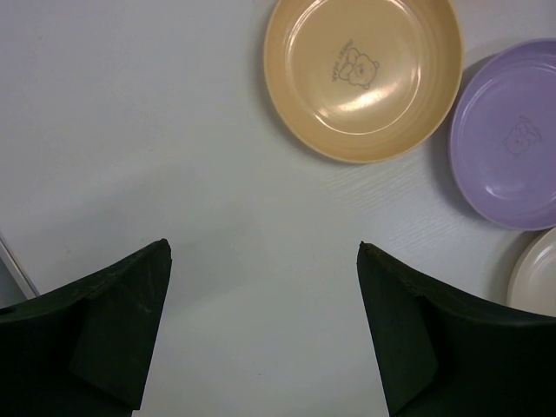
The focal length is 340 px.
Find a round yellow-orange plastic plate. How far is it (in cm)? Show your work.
Position in the image: (363, 73)
Edges: (267, 81), (460, 81)
Apparent size = 460 - 267 = 193 px
True size ~ 19.3 cm
Depth = focal length * true size / apparent size = 340 * 19.3 / 193 = 34.0 cm
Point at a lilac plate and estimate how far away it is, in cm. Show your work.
Position in the image: (502, 134)
Edges: (502, 52), (502, 225)
Apparent size = 225 - 52 = 173 px
True size ~ 18.0 cm
Depth = focal length * true size / apparent size = 340 * 18.0 / 173 = 35.4 cm
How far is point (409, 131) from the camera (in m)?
0.350
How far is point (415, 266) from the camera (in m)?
0.390
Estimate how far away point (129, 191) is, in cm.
35.1
